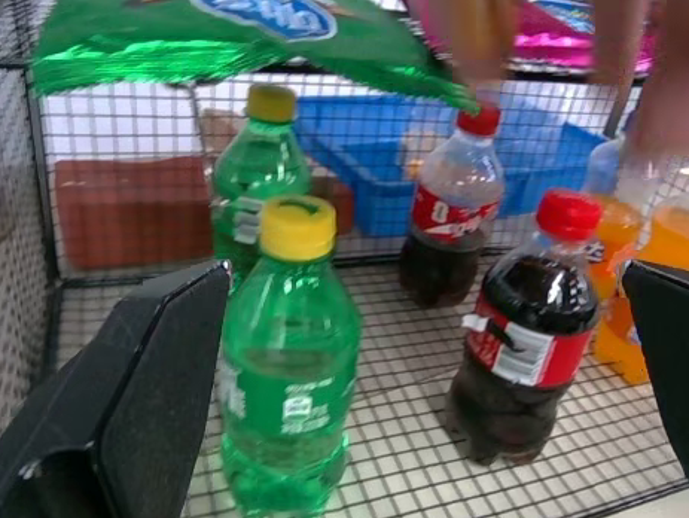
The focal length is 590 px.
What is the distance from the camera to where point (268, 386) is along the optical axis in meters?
0.245

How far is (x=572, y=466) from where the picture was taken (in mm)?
345

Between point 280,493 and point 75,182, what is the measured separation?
0.290 meters

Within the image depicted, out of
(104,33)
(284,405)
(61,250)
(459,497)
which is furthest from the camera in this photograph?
(61,250)

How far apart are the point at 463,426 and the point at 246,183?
19.4 cm

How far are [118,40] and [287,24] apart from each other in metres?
0.068

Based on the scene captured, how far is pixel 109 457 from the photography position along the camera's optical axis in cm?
6.2

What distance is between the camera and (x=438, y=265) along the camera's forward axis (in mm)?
440

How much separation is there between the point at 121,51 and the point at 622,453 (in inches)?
13.86

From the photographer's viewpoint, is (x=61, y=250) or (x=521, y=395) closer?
(x=521, y=395)

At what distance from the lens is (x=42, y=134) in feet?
1.280

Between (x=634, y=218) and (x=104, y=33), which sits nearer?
(x=104, y=33)

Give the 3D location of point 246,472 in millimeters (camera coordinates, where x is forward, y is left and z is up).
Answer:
(278, 46, -100)

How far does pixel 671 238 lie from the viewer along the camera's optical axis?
36.4 cm

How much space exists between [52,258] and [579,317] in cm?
35.6

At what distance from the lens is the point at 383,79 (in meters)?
0.213

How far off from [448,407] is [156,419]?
0.997 feet

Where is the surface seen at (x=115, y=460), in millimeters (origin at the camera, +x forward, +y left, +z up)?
(63, 24, -21)

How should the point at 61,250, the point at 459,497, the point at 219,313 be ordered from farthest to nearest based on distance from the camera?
the point at 61,250 → the point at 459,497 → the point at 219,313

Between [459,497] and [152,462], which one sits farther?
[459,497]

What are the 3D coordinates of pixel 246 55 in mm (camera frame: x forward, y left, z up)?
(199, 33, 68)

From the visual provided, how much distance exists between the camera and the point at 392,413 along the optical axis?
37.0cm

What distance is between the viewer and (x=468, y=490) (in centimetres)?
32.7
